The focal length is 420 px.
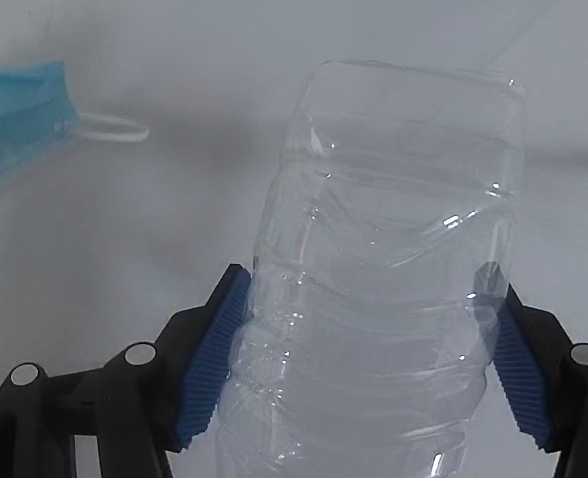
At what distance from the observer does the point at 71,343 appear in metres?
0.258

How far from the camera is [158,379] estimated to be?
0.078 metres

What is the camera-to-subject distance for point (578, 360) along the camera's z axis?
6.7 cm

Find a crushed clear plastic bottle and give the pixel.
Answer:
(377, 298)

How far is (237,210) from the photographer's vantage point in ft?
0.812

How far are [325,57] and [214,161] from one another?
0.100 meters

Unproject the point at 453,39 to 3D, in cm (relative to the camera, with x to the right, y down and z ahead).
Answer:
(10.2, -12.8, 23.9)

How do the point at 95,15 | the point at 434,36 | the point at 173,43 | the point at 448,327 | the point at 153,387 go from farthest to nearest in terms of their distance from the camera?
the point at 95,15 → the point at 173,43 → the point at 434,36 → the point at 448,327 → the point at 153,387

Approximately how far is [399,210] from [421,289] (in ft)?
0.090

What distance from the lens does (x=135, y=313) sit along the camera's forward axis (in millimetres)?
249

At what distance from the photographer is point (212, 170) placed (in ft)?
0.853

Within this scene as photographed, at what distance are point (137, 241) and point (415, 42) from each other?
0.729 feet

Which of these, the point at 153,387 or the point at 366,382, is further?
the point at 366,382

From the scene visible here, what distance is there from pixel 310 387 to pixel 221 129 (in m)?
0.188

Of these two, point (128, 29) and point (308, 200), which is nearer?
point (308, 200)

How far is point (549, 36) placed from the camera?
0.220m

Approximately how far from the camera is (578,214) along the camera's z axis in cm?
19.1

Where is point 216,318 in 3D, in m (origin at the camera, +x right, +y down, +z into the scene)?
(-0.018, 0.018, 0.095)
